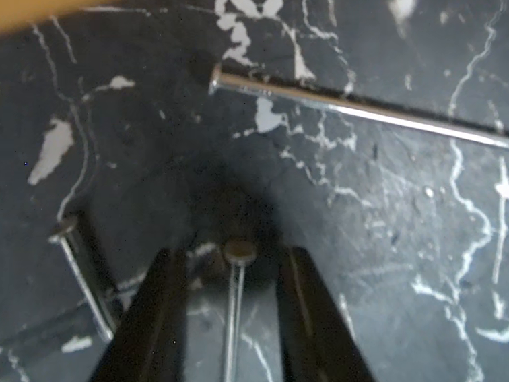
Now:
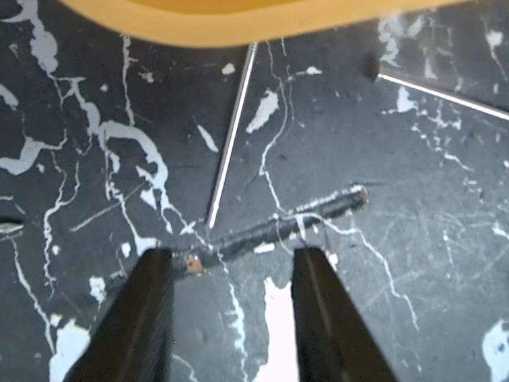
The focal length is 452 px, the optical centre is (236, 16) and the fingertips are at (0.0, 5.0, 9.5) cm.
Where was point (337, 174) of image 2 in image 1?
[174, 230]
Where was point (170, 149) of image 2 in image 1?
out of view
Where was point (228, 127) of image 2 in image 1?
[0, 178]
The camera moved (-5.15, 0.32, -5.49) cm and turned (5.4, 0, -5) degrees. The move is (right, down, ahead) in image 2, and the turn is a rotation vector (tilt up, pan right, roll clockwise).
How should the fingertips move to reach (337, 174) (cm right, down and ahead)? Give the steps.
Match in image 1: (174, 230)
Lens distortion: small
With the camera's turn undone = (174, 230) rotated by (-5.4, 0, 5) degrees = (150, 278)
Disparity in x = 150 − 337 = -187 px
Pixels from centre = 150 − 236 = -86 px
Depth = (focal length × move right − pixels from centre × move ahead) ÷ disparity = (452 × (-5.15) − (-86) × (-5.49)) ÷ (-187) = (-2327.8 − 472.14) ÷ (-187) = -2799.94 ÷ (-187) = 15.0 cm
Right of the camera ≈ 3.4 cm
Down from the camera ≈ 4.9 cm
Offset = (right, down, depth) − fingertips = (3.4, 4.9, 15.0) − (0.0, 5.0, 9.5) = (3.4, -0.1, 5.5) cm
Between the fingers? no
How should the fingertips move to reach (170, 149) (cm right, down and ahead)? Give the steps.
Match in image 1: out of view, so can't triangulate
Depth by eye ≈ 14.9 cm
Right of the camera ≈ -2.2 cm
Down from the camera ≈ 4.1 cm
Offset = (right, down, depth) − fingertips = (-2.2, 4.1, 14.9) − (0.0, 5.0, 9.5) = (-2.2, -0.9, 5.4) cm
Between the fingers? no
